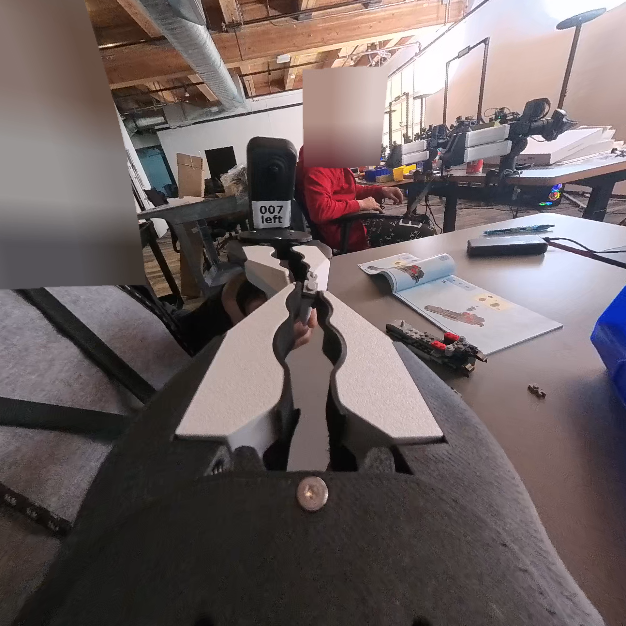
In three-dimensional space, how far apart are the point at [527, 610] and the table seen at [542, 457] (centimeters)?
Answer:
Approx. 24.4 cm
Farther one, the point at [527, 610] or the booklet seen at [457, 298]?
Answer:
The booklet seen at [457, 298]
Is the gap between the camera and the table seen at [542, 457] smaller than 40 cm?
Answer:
Yes
